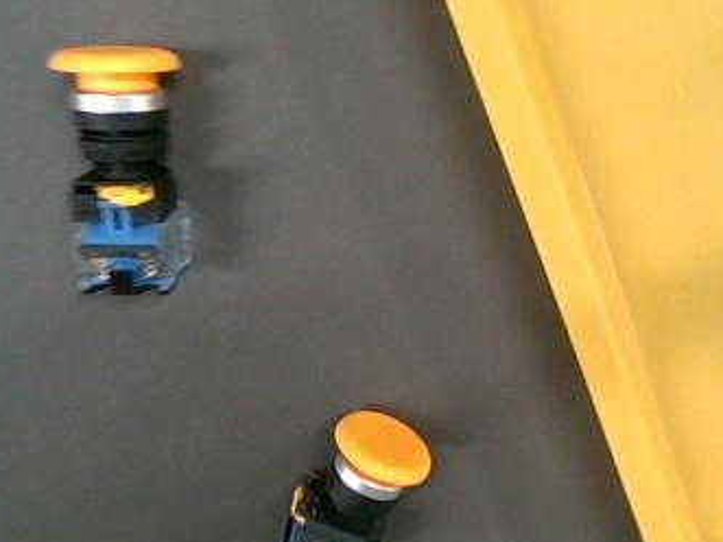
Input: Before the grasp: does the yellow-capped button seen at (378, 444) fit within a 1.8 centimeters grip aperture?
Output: no
